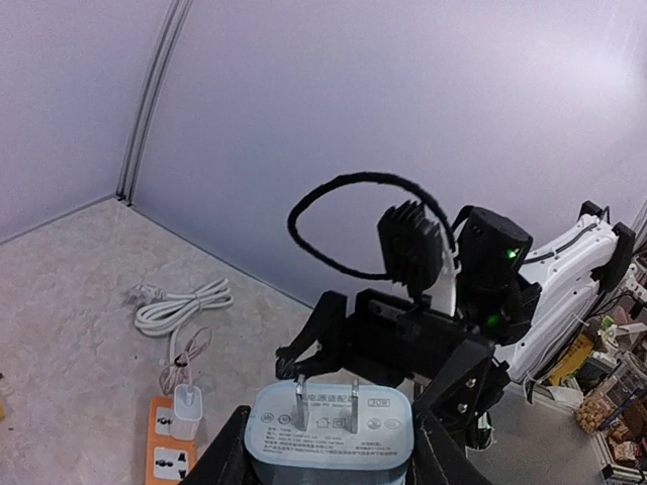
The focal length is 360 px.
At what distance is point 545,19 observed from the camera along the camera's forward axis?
46.2cm

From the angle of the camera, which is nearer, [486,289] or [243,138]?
[486,289]

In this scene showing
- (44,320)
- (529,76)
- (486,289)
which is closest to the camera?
(486,289)

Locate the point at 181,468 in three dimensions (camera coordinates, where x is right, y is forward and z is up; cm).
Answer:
(-13.7, 27.6, -21.5)

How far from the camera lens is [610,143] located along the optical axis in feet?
1.661

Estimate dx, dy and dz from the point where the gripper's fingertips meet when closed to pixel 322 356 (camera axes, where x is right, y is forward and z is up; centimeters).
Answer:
(-0.3, 16.9, -3.5)

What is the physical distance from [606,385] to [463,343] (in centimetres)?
77.1

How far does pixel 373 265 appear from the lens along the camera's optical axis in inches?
27.17

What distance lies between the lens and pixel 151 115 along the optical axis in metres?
0.672

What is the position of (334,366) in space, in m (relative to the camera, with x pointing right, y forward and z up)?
(0.007, 0.269, -0.096)

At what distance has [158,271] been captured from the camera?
55.5 cm

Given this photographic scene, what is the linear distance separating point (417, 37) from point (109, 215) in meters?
0.658

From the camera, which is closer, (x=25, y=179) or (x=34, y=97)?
(x=34, y=97)

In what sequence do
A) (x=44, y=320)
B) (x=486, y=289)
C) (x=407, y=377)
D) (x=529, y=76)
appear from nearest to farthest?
(x=407, y=377) → (x=486, y=289) → (x=44, y=320) → (x=529, y=76)

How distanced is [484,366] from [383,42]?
1.790 feet

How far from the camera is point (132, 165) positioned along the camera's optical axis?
70.9 centimetres

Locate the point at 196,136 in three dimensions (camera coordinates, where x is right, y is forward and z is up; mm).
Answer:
(-260, 674, 216)

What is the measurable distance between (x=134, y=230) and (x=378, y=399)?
65.0cm

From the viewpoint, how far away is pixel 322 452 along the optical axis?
7.3 cm

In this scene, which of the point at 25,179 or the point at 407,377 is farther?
the point at 25,179

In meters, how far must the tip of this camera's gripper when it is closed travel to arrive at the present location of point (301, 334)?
0.149

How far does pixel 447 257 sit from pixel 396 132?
42.1 centimetres

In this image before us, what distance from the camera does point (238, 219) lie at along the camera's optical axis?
717 millimetres

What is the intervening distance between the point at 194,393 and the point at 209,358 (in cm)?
13.9

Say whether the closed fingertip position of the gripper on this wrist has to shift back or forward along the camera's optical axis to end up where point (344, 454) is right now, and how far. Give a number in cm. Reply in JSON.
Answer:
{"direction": "back", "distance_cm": 2.2}

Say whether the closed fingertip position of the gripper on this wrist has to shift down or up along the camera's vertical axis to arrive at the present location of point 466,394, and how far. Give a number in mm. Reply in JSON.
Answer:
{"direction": "down", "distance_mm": 45}

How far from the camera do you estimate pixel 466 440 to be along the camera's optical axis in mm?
489
